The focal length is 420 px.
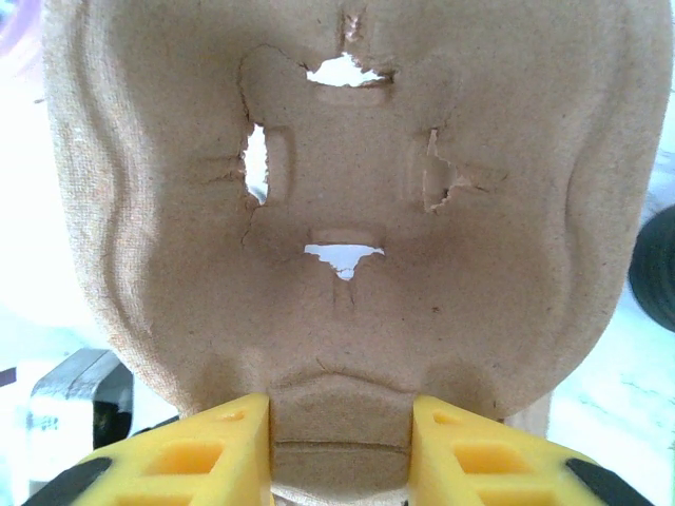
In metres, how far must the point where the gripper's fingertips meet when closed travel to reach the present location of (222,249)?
0.049

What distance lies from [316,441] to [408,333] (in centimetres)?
3.0

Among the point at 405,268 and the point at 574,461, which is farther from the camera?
the point at 405,268

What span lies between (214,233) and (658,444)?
0.313 m

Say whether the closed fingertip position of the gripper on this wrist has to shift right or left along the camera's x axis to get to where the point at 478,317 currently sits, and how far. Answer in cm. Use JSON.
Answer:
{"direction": "right", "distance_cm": 3.2}

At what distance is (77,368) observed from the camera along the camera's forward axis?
174mm

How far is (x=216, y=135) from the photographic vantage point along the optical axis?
3.74 inches

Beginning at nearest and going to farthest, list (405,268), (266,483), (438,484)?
(438,484) < (266,483) < (405,268)

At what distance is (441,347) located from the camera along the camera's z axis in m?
0.092

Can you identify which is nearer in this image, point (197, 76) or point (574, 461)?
point (574, 461)

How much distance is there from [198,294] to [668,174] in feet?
1.010

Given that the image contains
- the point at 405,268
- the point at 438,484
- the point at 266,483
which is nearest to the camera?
the point at 438,484

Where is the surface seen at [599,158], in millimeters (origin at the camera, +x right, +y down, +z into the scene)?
(49, -18, 77)

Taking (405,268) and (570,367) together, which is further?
(405,268)

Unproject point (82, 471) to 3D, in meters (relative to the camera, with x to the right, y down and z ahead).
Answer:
(-0.038, 0.032, 0.061)

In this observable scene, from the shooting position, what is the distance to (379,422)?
8.4 cm

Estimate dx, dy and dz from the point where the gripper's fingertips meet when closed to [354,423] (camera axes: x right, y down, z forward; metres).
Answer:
(0.003, -0.002, -0.009)

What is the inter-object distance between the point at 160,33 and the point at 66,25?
16 millimetres

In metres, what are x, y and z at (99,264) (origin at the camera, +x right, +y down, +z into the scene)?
(-0.046, 0.001, 0.079)

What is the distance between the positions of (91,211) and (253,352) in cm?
4.3

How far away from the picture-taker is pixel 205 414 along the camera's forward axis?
7.9cm

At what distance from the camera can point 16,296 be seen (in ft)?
1.362

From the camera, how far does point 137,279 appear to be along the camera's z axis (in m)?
0.082

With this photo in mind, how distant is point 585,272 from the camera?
0.082 meters

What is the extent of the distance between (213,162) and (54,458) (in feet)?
0.493

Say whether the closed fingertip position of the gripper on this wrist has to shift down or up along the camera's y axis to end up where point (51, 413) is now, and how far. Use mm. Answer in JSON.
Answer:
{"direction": "down", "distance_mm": 26}

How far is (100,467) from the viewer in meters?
0.061
